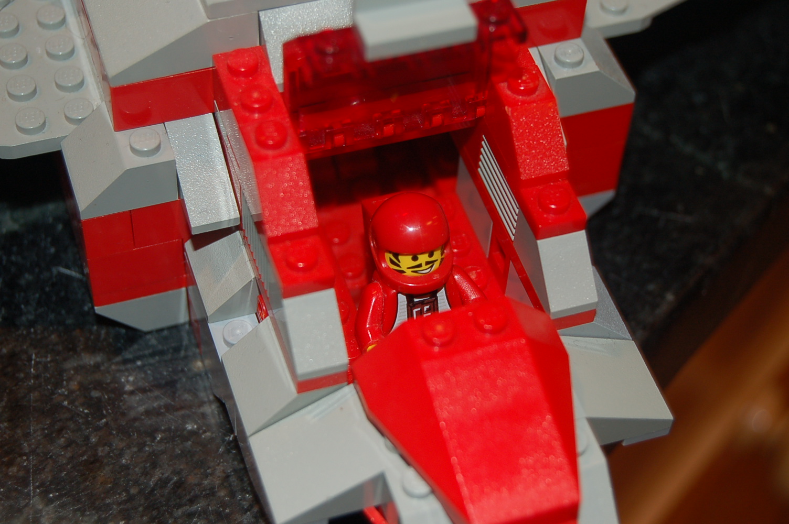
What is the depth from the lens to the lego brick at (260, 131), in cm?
25.9
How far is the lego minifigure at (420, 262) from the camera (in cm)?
27.3
